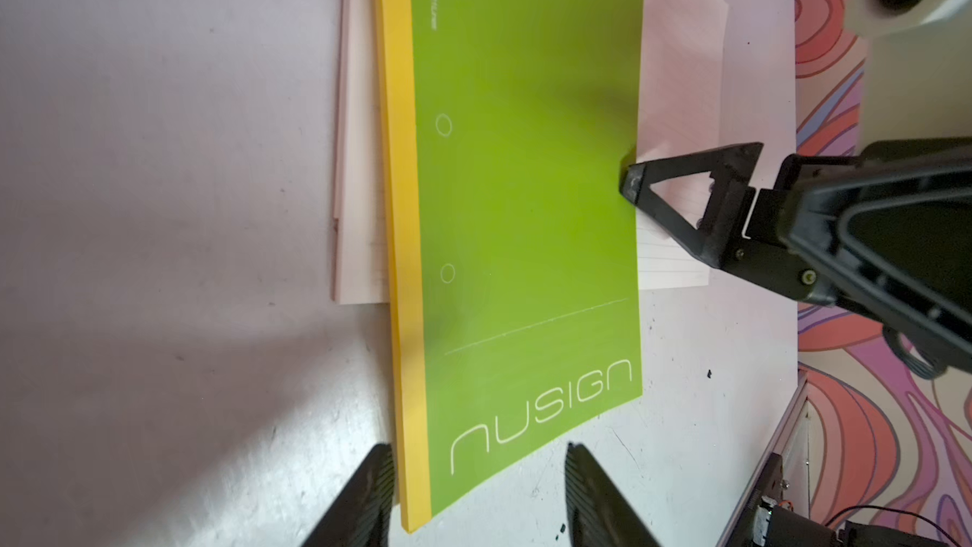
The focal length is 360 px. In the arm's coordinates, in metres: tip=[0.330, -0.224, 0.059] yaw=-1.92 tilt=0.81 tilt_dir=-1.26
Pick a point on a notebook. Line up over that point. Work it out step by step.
Notebook: at (508, 24)
Spot straight below the gripper: (404, 416)
Gap right in the picture: about 0.041 m
Gap up in the picture: about 0.137 m
Picture right, in the arm's axes = (cos(yaw), sin(yaw)) = (cos(-1.92), sin(-1.92)) = (-0.342, -0.940)
Picture up, in the arm's axes = (-sin(yaw), cos(yaw)) = (0.940, -0.342)
Move = gap right * picture right + gap up * picture up = 0.041 * (-0.342, -0.940) + 0.137 * (0.940, -0.342) = (0.115, -0.085) m
Target = tip + move = (0.330, -0.224) + (0.115, -0.085) = (0.445, -0.309) m
Distance to move = sqrt(0.115^2 + (-0.085)^2) = 0.143 m
Already lined up (within 0.02 m)? 0.143 >= 0.02, so no
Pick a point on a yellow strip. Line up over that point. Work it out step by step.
Yellow strip: at (396, 162)
Spot straight below the gripper: (404, 416)
Gap right in the picture: about -0.006 m
Gap up in the picture: about 0.080 m
Picture right, in the arm's axes = (cos(yaw), sin(yaw)) = (cos(-1.92), sin(-1.92)) = (-0.342, -0.940)
Picture up, in the arm's axes = (-sin(yaw), cos(yaw)) = (0.940, -0.342)
Move = gap right * picture right + gap up * picture up = -0.006 * (-0.342, -0.940) + 0.080 * (0.940, -0.342) = (0.077, -0.022) m
Target = tip + move = (0.330, -0.224) + (0.077, -0.022) = (0.407, -0.246) m
Distance to move = sqrt(0.077^2 + (-0.022)^2) = 0.080 m
Already lined up (within 0.02 m)? 0.080 >= 0.02, so no
